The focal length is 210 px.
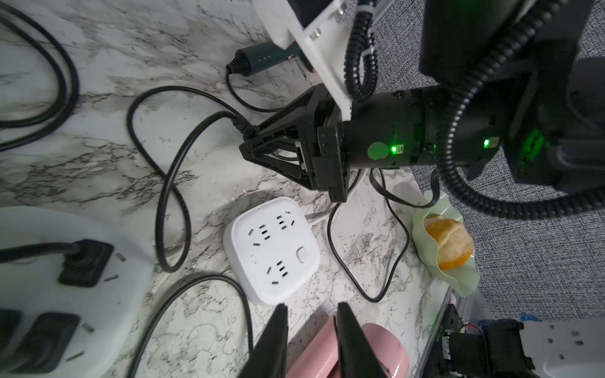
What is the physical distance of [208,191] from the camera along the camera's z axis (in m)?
0.231

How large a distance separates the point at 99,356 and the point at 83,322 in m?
0.022

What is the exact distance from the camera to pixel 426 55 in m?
0.120

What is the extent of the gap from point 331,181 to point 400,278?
332 mm

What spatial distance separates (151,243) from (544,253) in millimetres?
786

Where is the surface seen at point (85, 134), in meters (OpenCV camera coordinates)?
(-0.191, -0.046, 0.181)

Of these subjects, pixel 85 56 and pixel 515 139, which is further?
pixel 85 56

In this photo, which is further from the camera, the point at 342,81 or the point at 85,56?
the point at 85,56

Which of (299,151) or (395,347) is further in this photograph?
(395,347)

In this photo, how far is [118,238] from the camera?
0.500 ft

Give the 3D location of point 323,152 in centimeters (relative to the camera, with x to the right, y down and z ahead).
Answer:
(1.0, -2.5, 13.9)

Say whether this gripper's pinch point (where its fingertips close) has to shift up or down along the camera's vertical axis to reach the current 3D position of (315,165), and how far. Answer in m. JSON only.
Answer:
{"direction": "up", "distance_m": 0.068}

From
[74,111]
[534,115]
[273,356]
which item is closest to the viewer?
[273,356]

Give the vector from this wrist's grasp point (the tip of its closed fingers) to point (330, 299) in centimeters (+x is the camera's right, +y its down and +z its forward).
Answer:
(2.9, 8.3, 18.9)

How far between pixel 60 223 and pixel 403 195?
0.546 m

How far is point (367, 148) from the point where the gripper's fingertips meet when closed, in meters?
0.105

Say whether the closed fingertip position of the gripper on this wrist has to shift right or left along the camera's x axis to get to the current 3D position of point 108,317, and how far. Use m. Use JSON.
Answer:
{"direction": "left", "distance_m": 0.130}

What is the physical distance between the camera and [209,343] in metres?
0.189

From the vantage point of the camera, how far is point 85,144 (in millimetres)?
179

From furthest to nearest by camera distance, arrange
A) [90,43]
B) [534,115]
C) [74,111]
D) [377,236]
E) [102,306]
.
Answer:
[377,236] > [90,43] > [74,111] > [102,306] > [534,115]

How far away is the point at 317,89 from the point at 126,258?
0.180m

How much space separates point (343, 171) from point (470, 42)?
9.2 centimetres

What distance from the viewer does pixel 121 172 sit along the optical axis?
18.8 cm

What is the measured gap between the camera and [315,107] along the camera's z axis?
142 millimetres

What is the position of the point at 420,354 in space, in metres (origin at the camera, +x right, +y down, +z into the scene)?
(0.192, 0.261, 0.365)

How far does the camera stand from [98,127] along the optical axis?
18.8 centimetres

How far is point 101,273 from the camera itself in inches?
5.55
